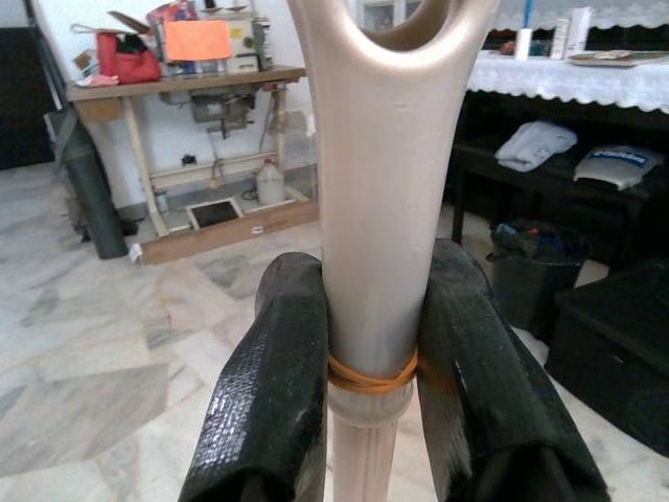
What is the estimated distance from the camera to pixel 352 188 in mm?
69

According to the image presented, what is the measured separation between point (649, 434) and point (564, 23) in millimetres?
1209

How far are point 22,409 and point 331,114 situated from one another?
1.45 metres

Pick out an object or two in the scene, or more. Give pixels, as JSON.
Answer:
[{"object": "orange rubber band", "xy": [368, 385]}]

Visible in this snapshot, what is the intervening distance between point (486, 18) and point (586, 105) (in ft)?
4.92

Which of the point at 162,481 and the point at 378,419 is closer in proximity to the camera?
the point at 378,419

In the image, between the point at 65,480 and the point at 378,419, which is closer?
the point at 378,419

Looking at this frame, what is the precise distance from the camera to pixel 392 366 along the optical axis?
0.09 m

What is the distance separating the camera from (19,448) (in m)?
1.04

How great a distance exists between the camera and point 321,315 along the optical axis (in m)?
0.08

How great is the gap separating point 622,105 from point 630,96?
27 mm

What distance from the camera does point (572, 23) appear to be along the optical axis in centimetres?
135.5

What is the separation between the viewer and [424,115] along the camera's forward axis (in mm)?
63

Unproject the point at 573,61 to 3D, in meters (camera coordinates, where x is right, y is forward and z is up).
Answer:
(0.706, 1.309, 0.575)

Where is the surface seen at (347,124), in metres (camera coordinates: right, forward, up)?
(0.001, 0.064, 0.019)

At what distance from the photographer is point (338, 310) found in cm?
8.3

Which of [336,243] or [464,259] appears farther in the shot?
[464,259]

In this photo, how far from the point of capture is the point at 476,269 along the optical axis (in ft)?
0.31
